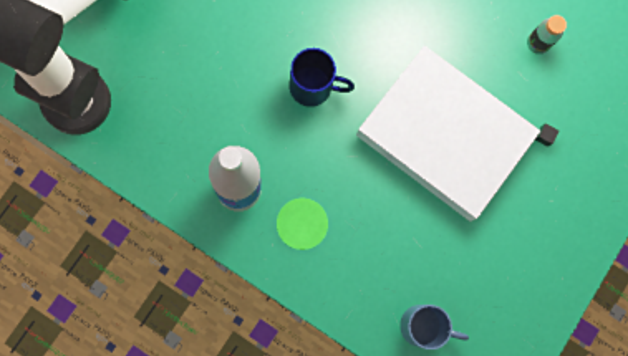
Q: Tell me if the bottle near x=236, y=178 is beyond 1.7 feet from the camera. Answer yes or no.
A: yes
Q: Tell me if the mug near x=428, y=327 is beyond 8.2 feet from the camera. Answer yes or no.
A: no
Q: Tell me if the surface at x=451, y=169 is beyond 2.6 feet from the camera. Answer yes or no.
A: yes
Q: Tell me if the surface at x=443, y=111 is beyond 6 feet from the camera. Answer yes or no.
A: no
Q: Tell me if the surface at x=491, y=144 is beyond 10 feet from the camera. Answer yes or no.
A: no
Q: Tell me if the surface at x=428, y=312 is beyond 8 feet from the camera. Answer yes or no.
A: no
Q: From the camera, how far is the surface at x=537, y=40? No need to be exact.
A: From the look of it, the surface at x=537, y=40 is 5 feet from the camera.
Q: Camera distance of the surface at x=363, y=247? No need to be exact.
A: The surface at x=363, y=247 lies at roughly 5 feet from the camera.
